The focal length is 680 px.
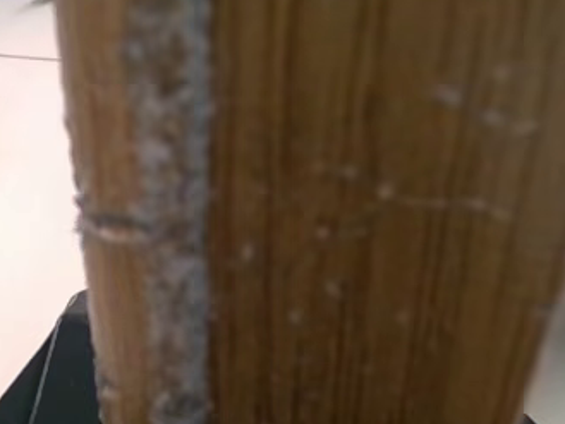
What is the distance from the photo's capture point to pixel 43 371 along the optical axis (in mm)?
67

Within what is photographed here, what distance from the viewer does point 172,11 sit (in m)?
0.041

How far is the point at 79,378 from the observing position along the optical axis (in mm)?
66

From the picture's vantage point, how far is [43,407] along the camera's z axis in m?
0.063
